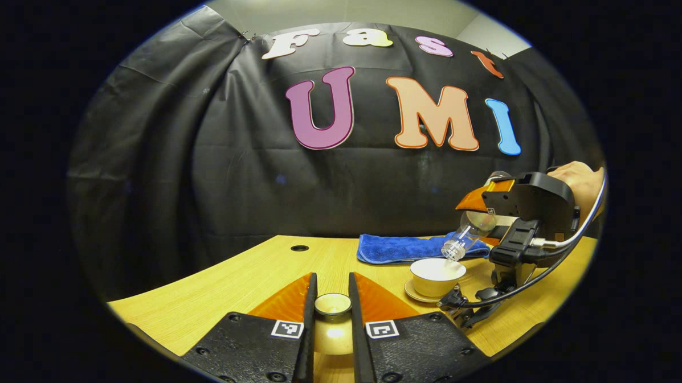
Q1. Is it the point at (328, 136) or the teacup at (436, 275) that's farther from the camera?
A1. point at (328, 136)

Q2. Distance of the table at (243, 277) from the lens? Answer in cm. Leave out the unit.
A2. 26.8

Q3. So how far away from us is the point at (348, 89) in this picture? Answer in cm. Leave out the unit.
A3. 45.0

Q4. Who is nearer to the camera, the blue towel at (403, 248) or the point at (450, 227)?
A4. blue towel at (403, 248)

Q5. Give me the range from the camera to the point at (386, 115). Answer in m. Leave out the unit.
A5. 0.533

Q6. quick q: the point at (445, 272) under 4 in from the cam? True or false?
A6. false

